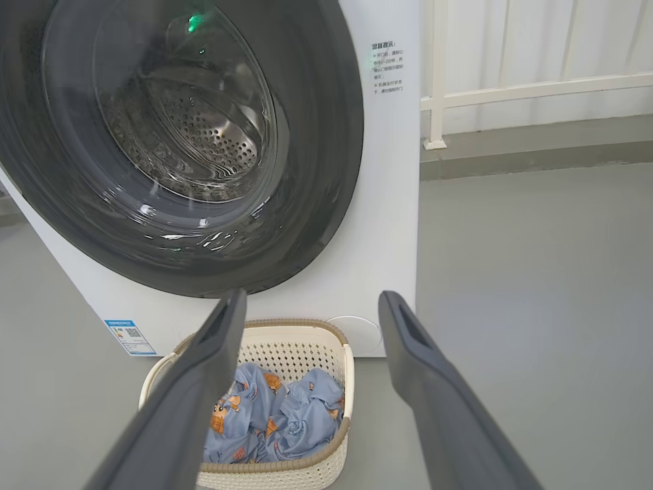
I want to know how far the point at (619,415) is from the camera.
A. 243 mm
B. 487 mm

B

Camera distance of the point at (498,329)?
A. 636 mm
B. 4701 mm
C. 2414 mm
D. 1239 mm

A

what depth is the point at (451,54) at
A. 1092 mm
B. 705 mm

A

